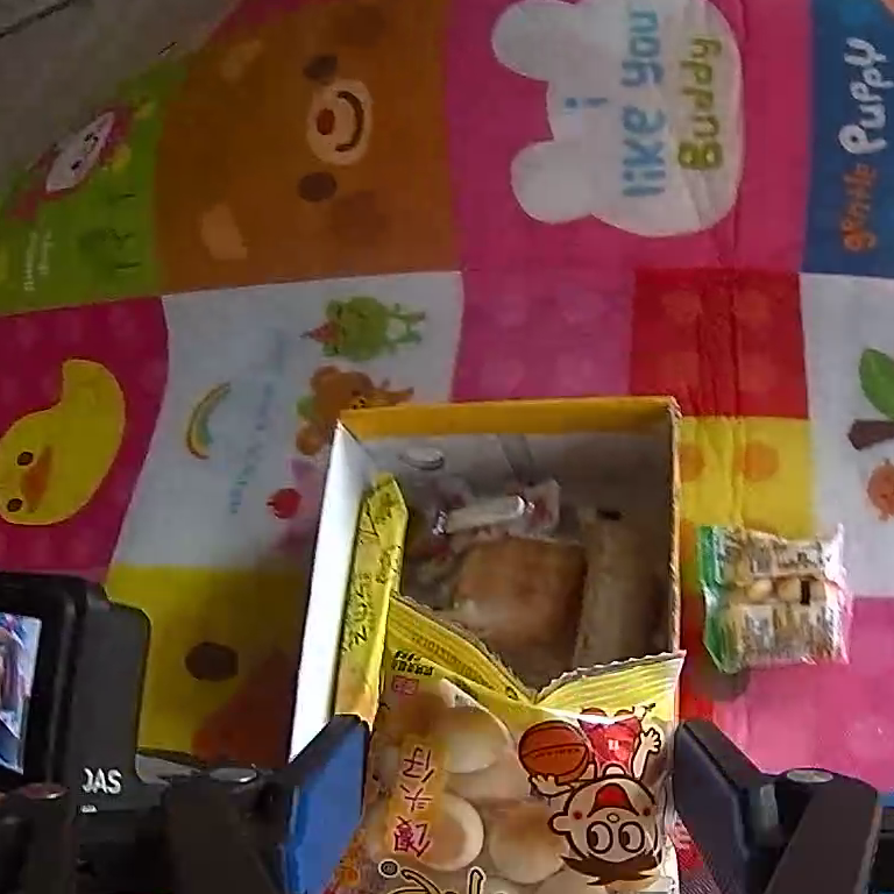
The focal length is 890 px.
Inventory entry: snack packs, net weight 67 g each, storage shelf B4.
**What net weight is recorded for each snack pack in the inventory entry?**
67 g

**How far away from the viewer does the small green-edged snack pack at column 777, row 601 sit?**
40.5 centimetres

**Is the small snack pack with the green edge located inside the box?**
No, it is not.

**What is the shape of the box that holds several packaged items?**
Rectangular

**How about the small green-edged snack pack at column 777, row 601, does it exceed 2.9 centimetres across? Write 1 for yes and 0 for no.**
1

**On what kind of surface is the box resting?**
The box is resting on a colourful patchwork-patterned surface printed with cartoon animals.

